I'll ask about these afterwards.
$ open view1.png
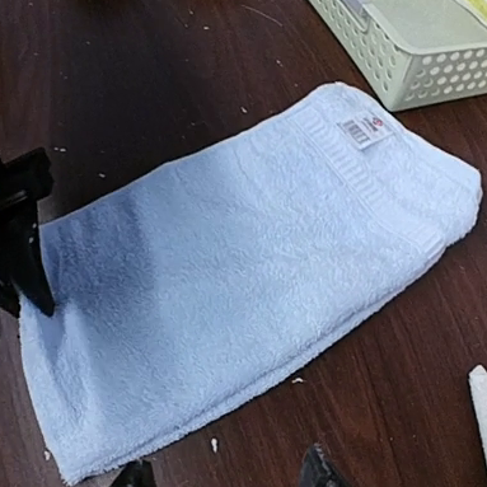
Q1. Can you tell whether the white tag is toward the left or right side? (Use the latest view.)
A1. right

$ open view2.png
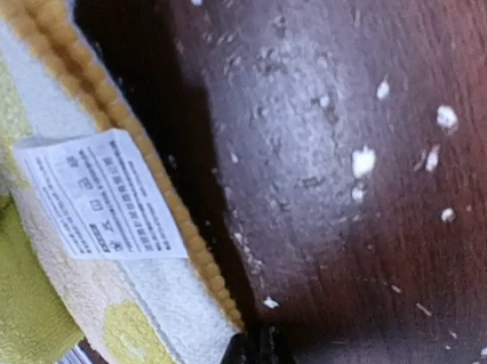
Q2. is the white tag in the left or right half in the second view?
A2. left

